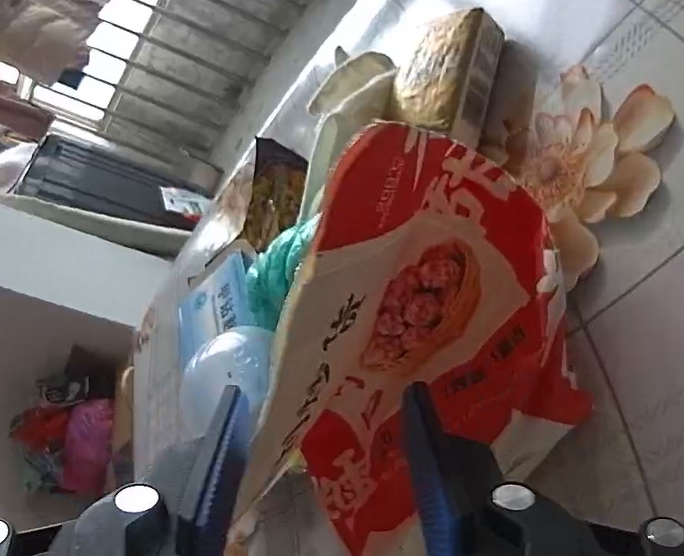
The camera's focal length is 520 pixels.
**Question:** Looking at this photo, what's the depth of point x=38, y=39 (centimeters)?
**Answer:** approximately 135 cm

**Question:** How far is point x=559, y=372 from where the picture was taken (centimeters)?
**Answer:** approximately 14 cm

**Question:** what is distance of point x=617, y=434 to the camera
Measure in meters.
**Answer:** approximately 0.14 m

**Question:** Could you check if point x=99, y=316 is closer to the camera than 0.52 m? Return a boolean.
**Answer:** false

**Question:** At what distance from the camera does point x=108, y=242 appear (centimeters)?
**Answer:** approximately 135 cm

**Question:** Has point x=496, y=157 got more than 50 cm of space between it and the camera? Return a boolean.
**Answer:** false

